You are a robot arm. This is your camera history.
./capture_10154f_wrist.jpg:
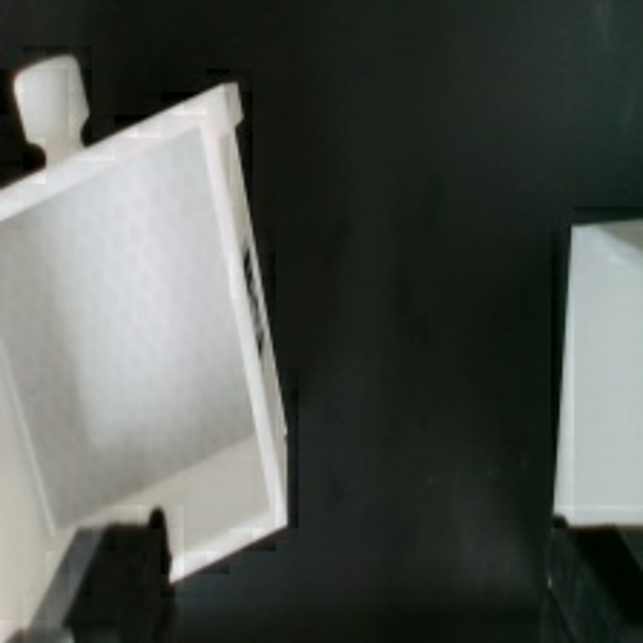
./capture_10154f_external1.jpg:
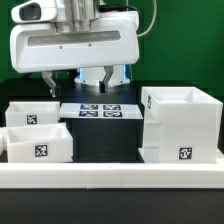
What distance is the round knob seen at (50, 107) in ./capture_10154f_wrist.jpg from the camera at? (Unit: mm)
~142 mm
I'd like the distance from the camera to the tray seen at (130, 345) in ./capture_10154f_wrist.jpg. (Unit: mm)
~183 mm
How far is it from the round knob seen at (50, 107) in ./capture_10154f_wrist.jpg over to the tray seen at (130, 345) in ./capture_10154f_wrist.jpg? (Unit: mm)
~60 mm
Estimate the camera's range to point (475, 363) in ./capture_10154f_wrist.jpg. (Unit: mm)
~198 mm
